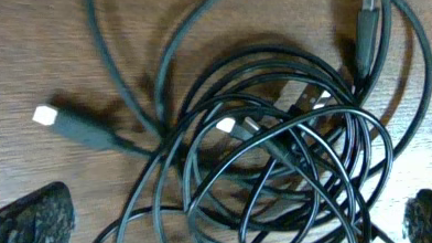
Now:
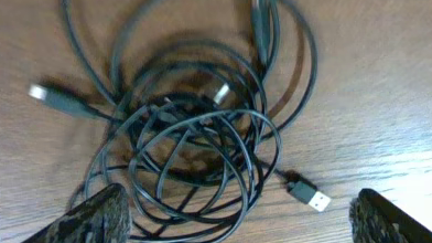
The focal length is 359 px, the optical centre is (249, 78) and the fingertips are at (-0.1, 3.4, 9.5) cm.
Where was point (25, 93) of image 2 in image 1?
[27, 114]
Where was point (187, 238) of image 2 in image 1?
out of view
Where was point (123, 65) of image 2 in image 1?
[171, 78]
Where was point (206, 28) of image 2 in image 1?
[289, 33]
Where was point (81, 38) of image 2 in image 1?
[110, 37]
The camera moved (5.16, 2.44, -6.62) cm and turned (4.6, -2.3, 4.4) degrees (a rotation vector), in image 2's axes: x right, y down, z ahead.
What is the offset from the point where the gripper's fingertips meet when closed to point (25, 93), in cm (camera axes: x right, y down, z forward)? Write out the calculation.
Match in image 1: (27, 114)
Lens distortion: small
With the camera's turn undone = (27, 114) rotated by (-4.6, 2.3, -4.4) degrees = (48, 158)
Parallax in y = 158 − 93 = 65 px
Pixels from centre = 158 − 78 = 80 px
Depth = (focal length × move down − pixels from centre × move ahead) / parallax = (359 × 2.44 − 80 × (-6.62)) / 65 = (875.96 − (-529.6)) / 65 = 1405.56 / 65 = 21.6 cm
Right of the camera = (x − centre x) × depth / focal length = (25 − 249) × 21.6 / 359 = -13.5 cm
Down from the camera = (y − centre y) × depth / focal length = (93 − 78) × 21.6 / 359 = 0.9 cm
Offset = (right, down, depth) − fingertips = (-13.5, 0.9, 21.6) − (-0.1, 3.4, 9.5) = (-13.4, -2.5, 12.1) cm
Between the fingers? no
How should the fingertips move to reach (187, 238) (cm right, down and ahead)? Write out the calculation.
Match in image 1: out of view, so can't triangulate
Depth ≈ 23.5 cm
Right of the camera = (x − centre x) × depth / focal length = (187 − 249) × 23.5 / 359 = -4.1 cm
Down from the camera = (y − centre y) × depth / focal length = (238 − 78) × 23.5 / 359 = 10.5 cm
Offset = (right, down, depth) − fingertips = (-4.1, 10.5, 23.5) − (-0.1, 3.4, 9.5) = (-4.0, 7.1, 14.0) cm
Between the fingers? no
